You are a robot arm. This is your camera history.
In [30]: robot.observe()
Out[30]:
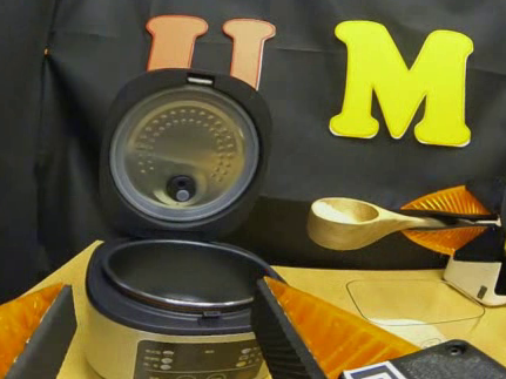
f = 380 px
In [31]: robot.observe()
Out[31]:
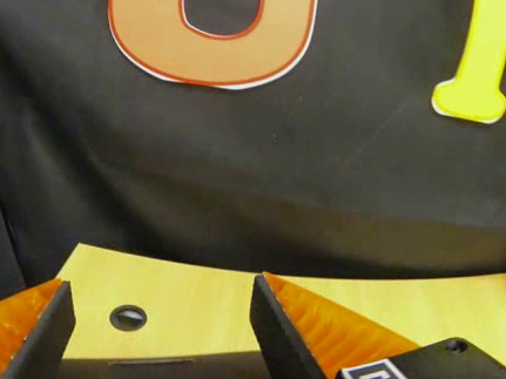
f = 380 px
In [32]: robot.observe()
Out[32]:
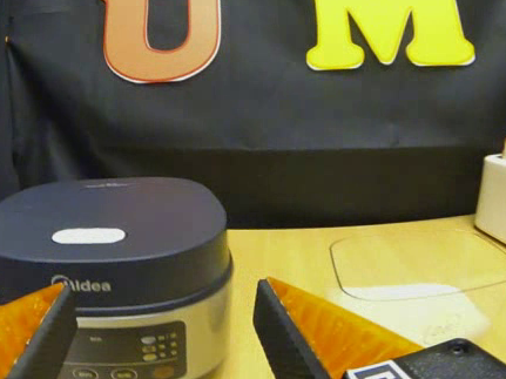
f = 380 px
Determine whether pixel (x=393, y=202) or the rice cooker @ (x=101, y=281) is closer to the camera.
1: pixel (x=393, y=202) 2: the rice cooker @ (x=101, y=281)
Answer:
2
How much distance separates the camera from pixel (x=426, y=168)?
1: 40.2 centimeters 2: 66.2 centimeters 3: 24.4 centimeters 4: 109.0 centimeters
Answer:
2
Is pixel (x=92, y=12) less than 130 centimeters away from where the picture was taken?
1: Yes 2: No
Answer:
1
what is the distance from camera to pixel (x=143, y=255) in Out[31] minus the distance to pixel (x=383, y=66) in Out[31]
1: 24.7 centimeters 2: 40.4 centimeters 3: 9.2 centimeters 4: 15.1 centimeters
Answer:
1
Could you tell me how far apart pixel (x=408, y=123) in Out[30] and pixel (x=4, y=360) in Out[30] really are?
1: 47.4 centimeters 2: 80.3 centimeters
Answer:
2
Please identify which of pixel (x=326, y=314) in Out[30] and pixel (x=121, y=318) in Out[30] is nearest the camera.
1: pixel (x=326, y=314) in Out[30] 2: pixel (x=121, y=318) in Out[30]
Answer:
1
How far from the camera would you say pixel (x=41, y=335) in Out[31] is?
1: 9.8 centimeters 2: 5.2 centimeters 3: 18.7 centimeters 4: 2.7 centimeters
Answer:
1
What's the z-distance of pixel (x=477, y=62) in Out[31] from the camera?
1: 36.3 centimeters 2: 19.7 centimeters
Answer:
1
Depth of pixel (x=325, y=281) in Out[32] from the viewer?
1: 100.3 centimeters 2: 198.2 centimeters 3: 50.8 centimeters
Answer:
3
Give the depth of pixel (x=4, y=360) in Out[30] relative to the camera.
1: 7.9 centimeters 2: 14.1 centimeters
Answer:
1
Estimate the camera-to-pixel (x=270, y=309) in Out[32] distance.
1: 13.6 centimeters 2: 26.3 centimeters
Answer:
1
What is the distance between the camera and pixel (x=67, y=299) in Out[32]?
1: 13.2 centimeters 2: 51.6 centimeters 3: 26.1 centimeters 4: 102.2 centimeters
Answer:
1
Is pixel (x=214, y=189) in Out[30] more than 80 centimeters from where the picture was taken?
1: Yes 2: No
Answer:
2
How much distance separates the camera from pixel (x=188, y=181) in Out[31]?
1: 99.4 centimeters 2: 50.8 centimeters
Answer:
2
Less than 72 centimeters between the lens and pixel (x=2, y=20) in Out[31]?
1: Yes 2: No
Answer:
1
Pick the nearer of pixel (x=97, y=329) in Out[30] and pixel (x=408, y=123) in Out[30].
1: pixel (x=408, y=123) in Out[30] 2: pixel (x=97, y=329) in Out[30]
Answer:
2
